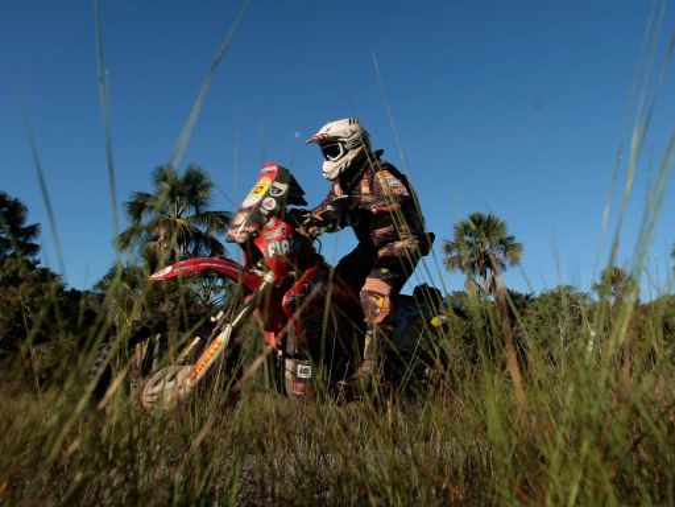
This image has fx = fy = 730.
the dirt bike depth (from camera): 12 feet
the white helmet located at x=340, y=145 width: 1 foot
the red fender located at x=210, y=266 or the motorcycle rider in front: The red fender
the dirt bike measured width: 3 feet
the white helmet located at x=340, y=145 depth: 15 feet
